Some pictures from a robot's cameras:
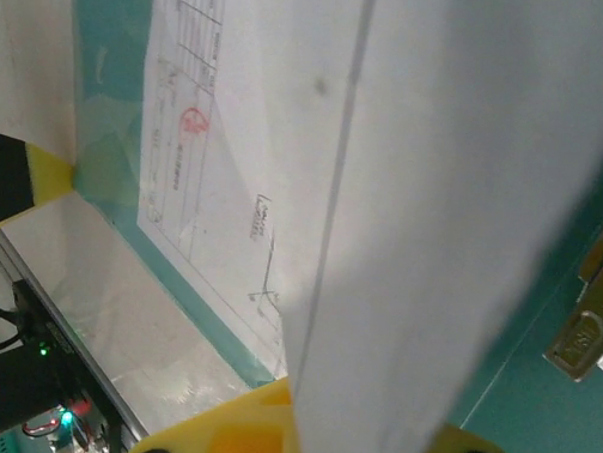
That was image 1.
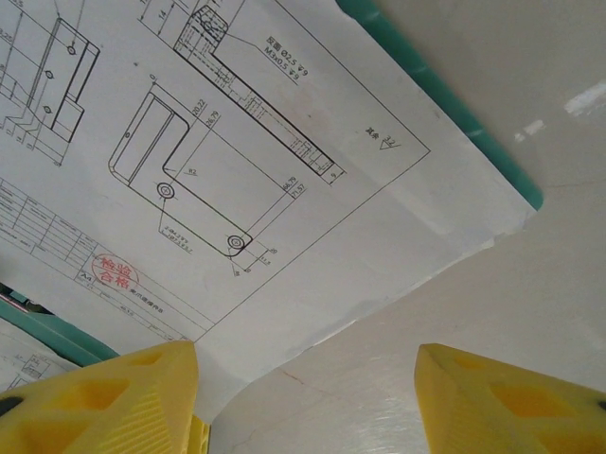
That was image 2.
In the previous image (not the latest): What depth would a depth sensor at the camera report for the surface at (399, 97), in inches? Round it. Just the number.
5
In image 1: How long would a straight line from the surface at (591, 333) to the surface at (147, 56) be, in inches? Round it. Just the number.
7
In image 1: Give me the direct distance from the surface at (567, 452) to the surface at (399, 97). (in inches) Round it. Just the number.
4
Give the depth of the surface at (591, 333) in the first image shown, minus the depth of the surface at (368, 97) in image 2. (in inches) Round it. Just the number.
-1
